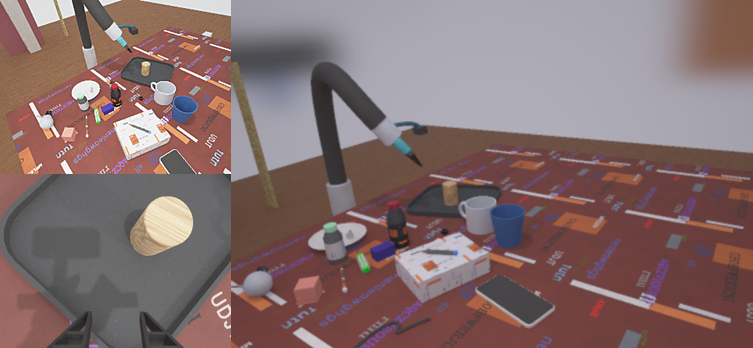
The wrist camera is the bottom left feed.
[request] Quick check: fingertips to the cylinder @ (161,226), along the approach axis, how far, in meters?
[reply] 0.091
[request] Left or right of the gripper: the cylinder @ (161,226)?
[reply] right
